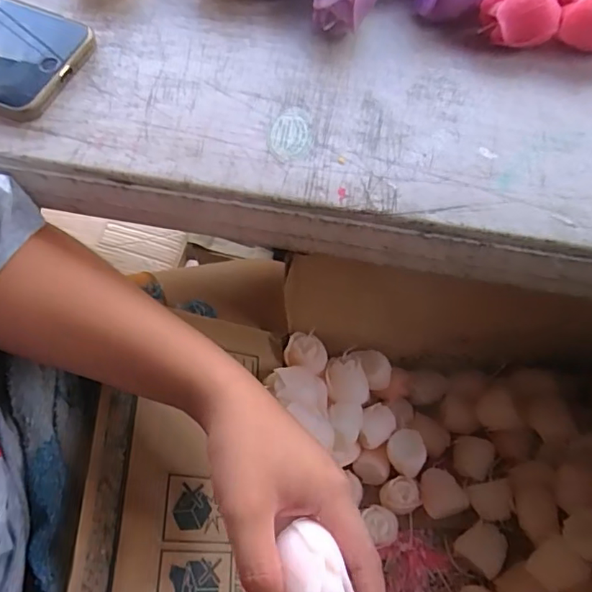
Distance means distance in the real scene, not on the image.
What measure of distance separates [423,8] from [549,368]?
1.182ft

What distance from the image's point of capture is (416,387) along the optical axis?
52.4 cm

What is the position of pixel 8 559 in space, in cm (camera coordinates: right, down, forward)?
(-19.0, 17.4, 33.6)

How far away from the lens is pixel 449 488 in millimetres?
493

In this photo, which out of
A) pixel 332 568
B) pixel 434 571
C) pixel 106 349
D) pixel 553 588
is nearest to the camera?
pixel 332 568

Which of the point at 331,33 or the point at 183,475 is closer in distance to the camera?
the point at 331,33

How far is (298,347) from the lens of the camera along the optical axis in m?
0.457

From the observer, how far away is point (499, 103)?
0.329 metres

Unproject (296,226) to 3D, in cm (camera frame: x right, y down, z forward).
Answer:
(0.0, -4.0, 30.5)

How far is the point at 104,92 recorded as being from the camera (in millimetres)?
315

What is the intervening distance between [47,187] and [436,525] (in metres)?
0.441

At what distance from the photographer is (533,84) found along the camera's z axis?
1.113ft

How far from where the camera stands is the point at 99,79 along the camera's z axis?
1.048ft

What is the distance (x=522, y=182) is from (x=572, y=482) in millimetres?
307

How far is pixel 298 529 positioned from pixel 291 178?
0.187 metres

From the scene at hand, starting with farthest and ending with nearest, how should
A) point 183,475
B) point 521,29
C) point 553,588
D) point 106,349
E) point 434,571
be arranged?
point 434,571
point 553,588
point 183,475
point 521,29
point 106,349

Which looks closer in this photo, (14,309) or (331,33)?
(14,309)

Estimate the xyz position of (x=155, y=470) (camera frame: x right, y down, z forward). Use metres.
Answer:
(-0.104, 0.127, 0.378)

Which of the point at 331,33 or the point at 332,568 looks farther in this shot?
the point at 331,33

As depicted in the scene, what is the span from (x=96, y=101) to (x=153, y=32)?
6.5 centimetres

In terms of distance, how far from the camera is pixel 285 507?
26.5 centimetres

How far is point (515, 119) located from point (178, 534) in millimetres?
355

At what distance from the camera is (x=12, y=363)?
37.3cm
